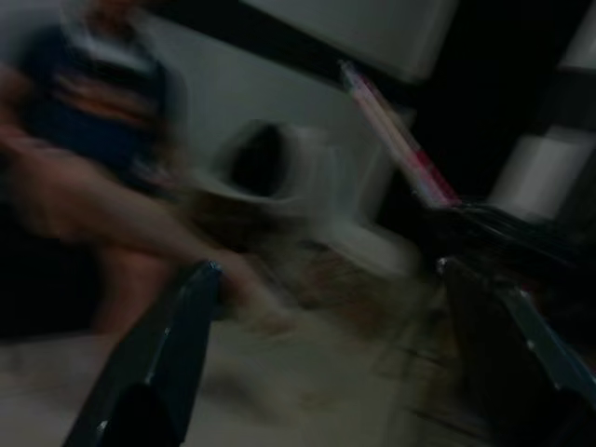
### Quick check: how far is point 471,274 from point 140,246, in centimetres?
It's about 88.1 centimetres.

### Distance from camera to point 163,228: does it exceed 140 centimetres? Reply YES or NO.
NO

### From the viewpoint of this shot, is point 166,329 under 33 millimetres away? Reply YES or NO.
NO

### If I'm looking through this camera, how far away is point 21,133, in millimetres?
963 millimetres, roughly.

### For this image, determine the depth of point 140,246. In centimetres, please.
Somewhere near 86.9 centimetres.

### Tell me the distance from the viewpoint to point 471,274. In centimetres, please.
The depth is 9.2 centimetres.

